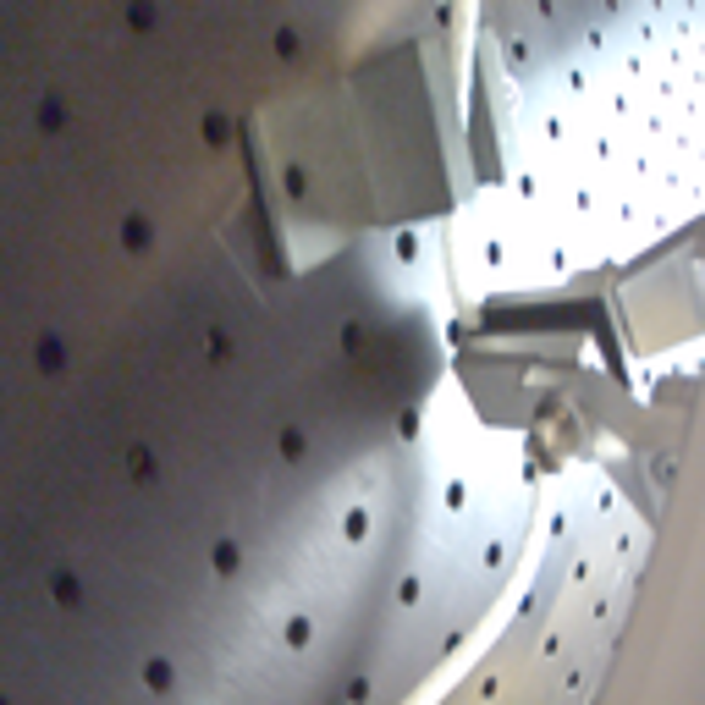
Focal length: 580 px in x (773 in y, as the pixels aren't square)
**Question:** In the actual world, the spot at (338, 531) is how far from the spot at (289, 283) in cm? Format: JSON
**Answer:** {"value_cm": 4.6}

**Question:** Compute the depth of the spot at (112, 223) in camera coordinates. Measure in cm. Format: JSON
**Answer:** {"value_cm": 10.5}

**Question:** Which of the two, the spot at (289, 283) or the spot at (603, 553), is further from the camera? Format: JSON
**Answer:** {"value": "spot at (603, 553)"}

